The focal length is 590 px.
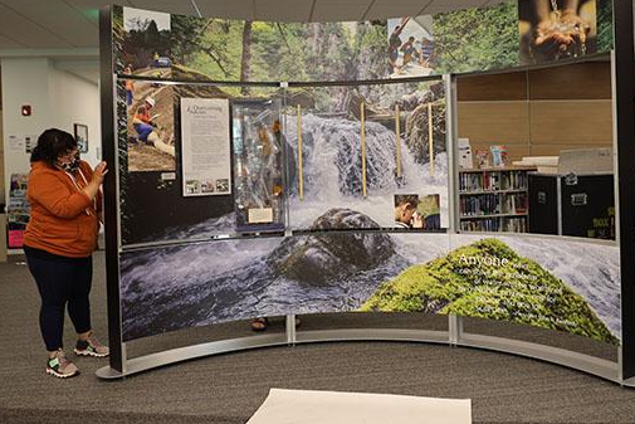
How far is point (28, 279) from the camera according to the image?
7.37 metres

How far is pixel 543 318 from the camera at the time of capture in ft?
11.6

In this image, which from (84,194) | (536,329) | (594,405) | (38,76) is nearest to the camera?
(594,405)

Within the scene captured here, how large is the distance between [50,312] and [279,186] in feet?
5.25

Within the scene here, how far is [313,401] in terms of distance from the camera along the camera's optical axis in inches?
124

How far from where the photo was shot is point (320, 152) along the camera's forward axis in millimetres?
3954

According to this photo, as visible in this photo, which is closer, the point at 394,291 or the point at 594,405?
the point at 594,405

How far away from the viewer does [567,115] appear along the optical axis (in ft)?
31.9

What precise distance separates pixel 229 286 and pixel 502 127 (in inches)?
283

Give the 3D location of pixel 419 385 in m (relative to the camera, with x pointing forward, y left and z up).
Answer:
(3.37, -0.59, -0.98)

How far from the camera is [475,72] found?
3667mm

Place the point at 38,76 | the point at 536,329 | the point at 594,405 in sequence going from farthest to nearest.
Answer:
the point at 38,76, the point at 536,329, the point at 594,405

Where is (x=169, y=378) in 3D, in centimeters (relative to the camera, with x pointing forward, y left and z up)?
(365, 88, -98)

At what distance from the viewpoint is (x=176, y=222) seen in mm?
3710

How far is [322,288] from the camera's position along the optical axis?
4016 mm

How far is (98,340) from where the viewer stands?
15.2 feet

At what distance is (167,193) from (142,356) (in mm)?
1122

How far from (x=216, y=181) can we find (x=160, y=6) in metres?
4.00

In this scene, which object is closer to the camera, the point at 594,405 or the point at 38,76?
the point at 594,405

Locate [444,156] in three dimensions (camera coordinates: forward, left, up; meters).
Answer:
(3.81, -0.85, 0.37)

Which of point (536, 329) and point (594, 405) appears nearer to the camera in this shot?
point (594, 405)

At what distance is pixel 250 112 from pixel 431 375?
201 cm

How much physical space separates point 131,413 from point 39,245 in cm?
120
